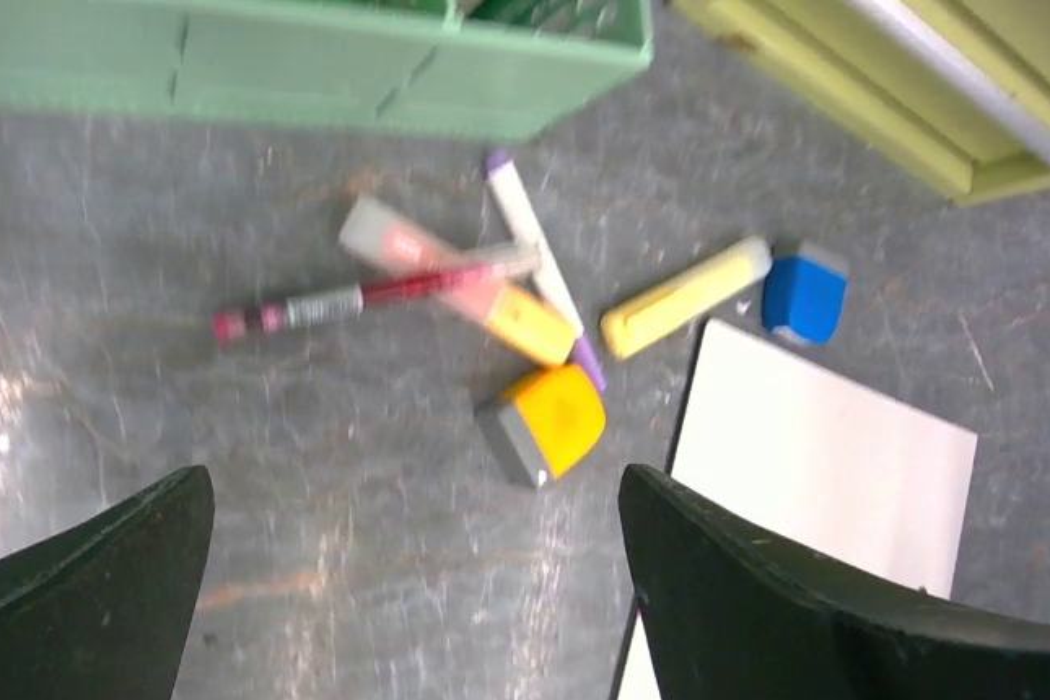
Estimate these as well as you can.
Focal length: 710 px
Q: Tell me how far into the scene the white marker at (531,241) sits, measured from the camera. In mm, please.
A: approx. 326 mm
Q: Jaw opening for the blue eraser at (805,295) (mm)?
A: approx. 47 mm
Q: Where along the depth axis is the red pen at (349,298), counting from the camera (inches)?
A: approx. 11.1 in
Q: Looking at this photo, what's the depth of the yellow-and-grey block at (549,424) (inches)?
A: approx. 12.4 in
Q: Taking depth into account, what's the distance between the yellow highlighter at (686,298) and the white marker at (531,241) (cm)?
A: approx. 9.3 cm
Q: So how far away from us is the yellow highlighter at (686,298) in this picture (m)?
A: approx. 0.359 m
